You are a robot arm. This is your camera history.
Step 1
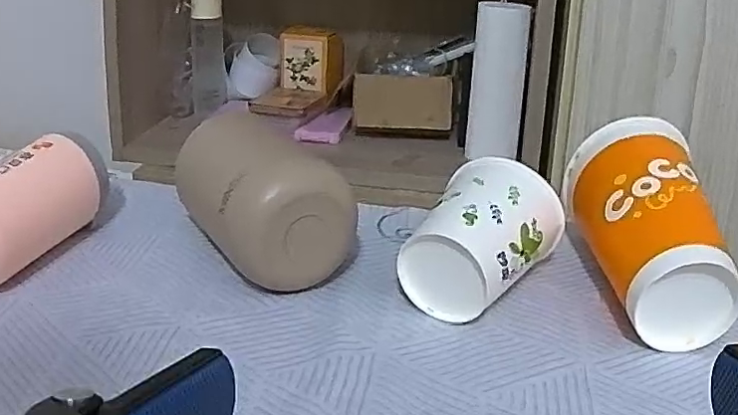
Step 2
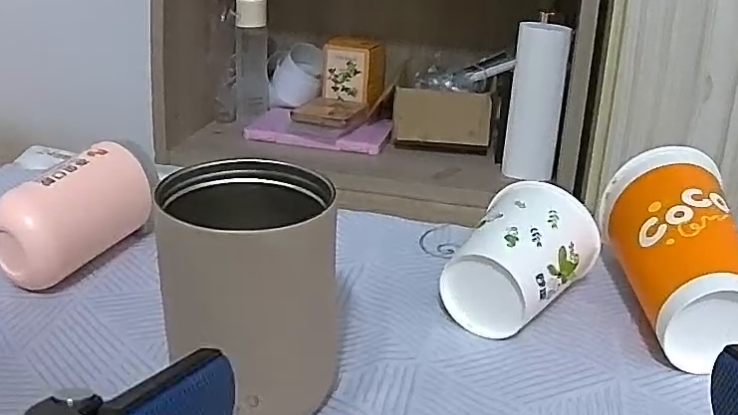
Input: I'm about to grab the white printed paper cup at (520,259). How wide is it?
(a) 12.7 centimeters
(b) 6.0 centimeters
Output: (b) 6.0 centimeters
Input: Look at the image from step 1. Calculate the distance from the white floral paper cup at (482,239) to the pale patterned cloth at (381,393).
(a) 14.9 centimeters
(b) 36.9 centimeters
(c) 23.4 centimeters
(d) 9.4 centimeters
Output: (d) 9.4 centimeters
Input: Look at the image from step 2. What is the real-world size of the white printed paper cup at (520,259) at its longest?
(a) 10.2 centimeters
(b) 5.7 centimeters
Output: (a) 10.2 centimeters
